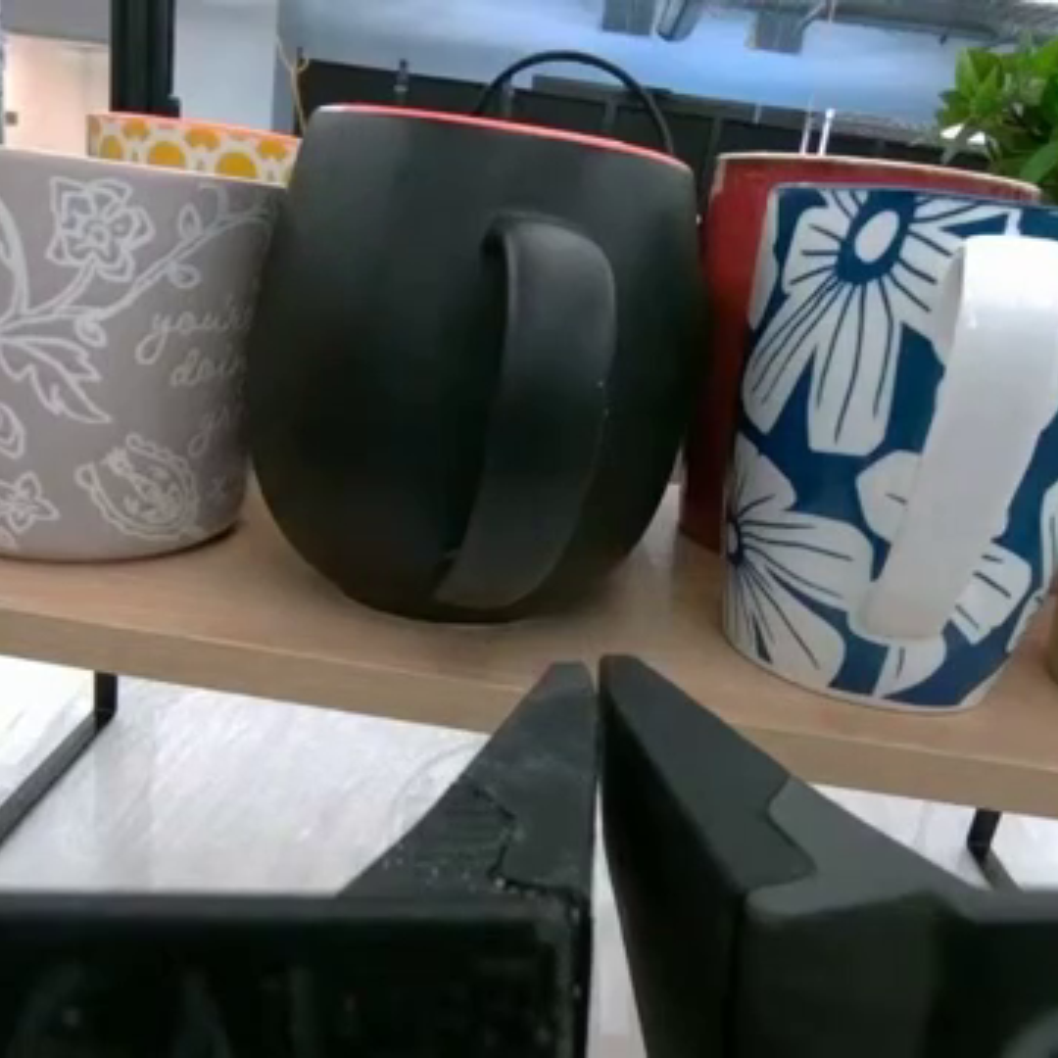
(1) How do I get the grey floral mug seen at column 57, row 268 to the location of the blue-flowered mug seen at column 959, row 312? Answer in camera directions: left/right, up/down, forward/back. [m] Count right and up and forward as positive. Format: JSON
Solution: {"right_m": 0.162, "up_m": -0.017, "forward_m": -0.035}
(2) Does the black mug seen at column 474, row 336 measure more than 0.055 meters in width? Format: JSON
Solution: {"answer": true}
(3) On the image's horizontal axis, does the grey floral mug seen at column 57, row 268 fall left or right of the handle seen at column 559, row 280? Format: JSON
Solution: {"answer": "left"}
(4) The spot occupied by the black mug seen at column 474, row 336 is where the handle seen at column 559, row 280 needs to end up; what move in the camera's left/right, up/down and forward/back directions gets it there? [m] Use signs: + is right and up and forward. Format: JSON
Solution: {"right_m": -0.014, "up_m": -0.005, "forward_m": 0.020}
